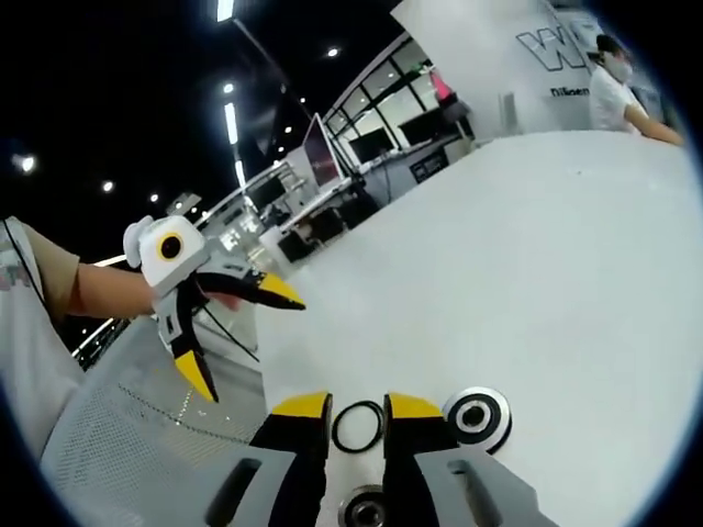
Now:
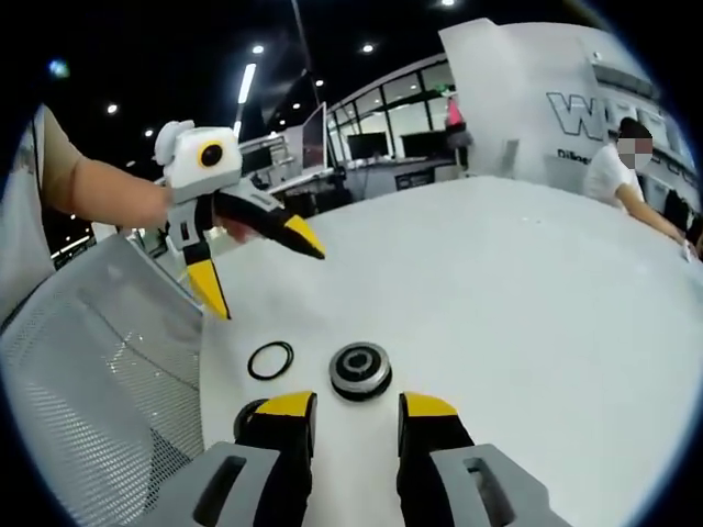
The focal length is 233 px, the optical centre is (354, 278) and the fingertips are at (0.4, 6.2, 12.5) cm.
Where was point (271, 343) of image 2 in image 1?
[354, 404]
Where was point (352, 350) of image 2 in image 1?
[463, 403]
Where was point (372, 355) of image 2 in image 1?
[489, 405]
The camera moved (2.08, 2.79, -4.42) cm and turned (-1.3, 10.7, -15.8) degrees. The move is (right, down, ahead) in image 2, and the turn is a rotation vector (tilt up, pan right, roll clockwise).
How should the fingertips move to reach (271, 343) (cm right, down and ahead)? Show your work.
Match in image 1: (354, 404)
Lens distortion: too large to triangulate
Depth: about 21.0 cm
Right of the camera: about -8.0 cm
Down from the camera: about 6.3 cm
From the fingertips = (right, down, depth) - fingertips = (-8.0, 6.3, 21.0) - (0.4, 6.2, 12.5) = (-8.4, 0.1, 8.5) cm
Between the fingers? no
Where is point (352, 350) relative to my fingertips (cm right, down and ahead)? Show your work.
Match in image 1: (463, 403)
Lens distortion: too large to triangulate
Depth: about 16.2 cm
Right of the camera: about -0.2 cm
Down from the camera: about 5.2 cm
From the fingertips = (right, down, depth) - fingertips = (-0.2, 5.2, 16.2) - (0.4, 6.2, 12.5) = (-0.6, -1.0, 3.7) cm
Between the fingers? no
